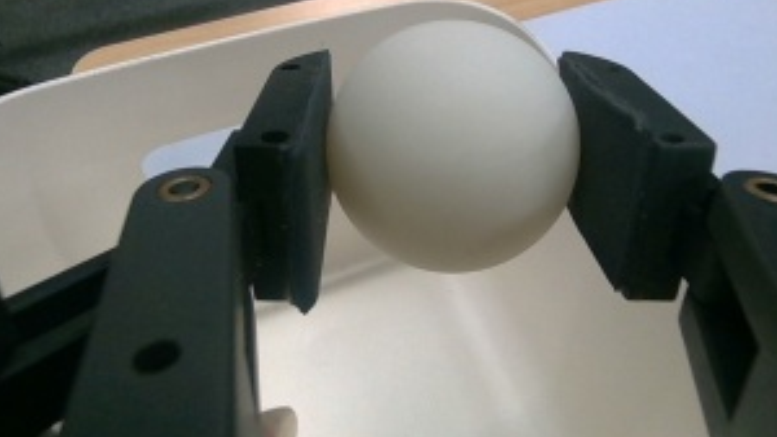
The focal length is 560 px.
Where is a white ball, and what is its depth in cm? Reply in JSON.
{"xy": [451, 146], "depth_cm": 9.6}
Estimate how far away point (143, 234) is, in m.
0.068
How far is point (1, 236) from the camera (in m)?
0.175
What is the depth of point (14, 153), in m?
0.169
